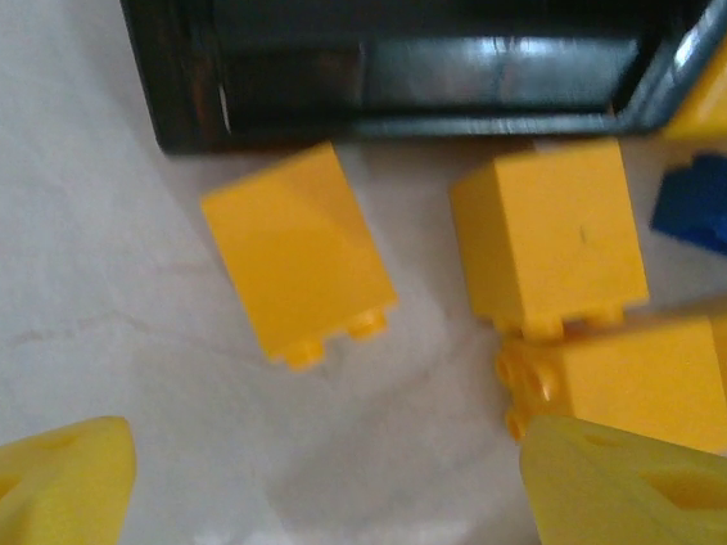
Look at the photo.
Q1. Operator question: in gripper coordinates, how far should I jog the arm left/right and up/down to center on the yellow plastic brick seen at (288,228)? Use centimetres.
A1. Go 0.8 cm left and 2.9 cm up.

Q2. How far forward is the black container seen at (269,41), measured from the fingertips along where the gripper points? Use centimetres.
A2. The black container seen at (269,41): 3.7 cm.

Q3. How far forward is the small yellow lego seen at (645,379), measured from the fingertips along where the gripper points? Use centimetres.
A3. The small yellow lego seen at (645,379): 2.3 cm.

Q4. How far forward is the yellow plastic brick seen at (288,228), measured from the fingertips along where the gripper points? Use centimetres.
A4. The yellow plastic brick seen at (288,228): 3.2 cm.

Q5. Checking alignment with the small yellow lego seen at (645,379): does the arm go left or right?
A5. Should be right.

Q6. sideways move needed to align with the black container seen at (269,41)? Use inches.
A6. Just about 0.4 in left.

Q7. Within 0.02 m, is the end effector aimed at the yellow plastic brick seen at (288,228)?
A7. Nope.

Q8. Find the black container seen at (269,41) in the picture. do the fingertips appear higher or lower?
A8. In the picture, the fingertips appear lower than the black container seen at (269,41).

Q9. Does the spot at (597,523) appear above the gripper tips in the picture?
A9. Nope.

